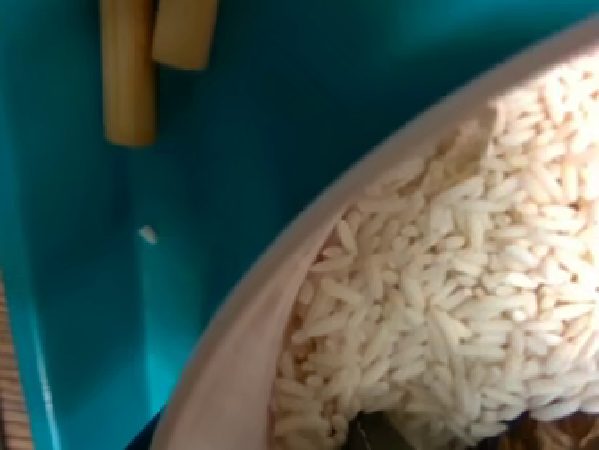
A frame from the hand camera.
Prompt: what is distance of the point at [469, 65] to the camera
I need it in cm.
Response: about 8.0 cm

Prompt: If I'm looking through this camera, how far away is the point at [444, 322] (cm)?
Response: about 8.0 cm

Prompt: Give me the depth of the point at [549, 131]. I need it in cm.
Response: about 7.4 cm

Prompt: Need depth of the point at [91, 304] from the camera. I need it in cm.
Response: about 9.1 cm

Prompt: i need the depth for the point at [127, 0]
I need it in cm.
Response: about 7.5 cm

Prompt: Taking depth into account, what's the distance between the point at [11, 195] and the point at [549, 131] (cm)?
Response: about 7.2 cm

